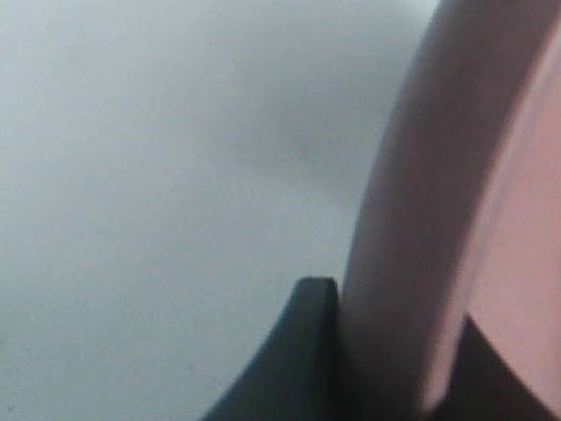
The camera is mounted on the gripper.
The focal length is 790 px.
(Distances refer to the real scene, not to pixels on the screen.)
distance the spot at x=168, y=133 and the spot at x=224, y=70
Approx. 3.0 cm.
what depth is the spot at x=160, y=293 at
Approx. 30.0 cm.
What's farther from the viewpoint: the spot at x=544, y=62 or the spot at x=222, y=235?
The spot at x=222, y=235.
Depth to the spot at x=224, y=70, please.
Approx. 28.6 cm.
